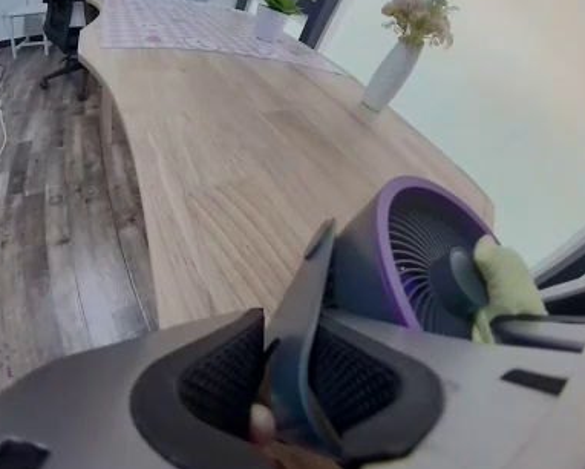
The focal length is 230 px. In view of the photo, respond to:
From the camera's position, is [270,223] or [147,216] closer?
[147,216]

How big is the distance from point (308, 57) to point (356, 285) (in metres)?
0.770

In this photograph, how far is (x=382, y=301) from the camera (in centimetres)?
9.1

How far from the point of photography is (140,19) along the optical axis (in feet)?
1.192

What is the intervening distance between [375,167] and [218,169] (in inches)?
9.31

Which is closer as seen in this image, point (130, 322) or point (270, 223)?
point (270, 223)

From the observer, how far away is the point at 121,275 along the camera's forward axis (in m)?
0.732

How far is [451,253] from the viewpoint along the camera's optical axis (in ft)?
0.397

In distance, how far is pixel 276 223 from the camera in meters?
0.200

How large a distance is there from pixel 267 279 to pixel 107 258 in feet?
2.894

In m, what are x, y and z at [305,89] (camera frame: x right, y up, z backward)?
(0.029, 0.292, -0.413)

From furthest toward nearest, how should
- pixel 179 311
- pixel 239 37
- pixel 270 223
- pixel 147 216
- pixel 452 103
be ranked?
pixel 452 103 > pixel 239 37 > pixel 270 223 > pixel 147 216 > pixel 179 311

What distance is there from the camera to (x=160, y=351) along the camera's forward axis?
6.9cm

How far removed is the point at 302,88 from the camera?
41.1 centimetres

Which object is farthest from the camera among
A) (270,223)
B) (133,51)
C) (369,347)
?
(133,51)

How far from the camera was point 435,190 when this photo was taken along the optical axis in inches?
6.21

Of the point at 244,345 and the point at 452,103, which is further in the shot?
the point at 452,103

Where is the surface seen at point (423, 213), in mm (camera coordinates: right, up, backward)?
(101, 14, -167)

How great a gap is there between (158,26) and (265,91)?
36.5cm

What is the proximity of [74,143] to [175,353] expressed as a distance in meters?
1.504

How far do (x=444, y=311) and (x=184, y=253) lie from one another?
16.6cm

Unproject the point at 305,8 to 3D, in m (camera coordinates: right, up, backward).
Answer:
(0.097, 1.370, -1.022)

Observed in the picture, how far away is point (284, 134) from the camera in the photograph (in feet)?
0.927
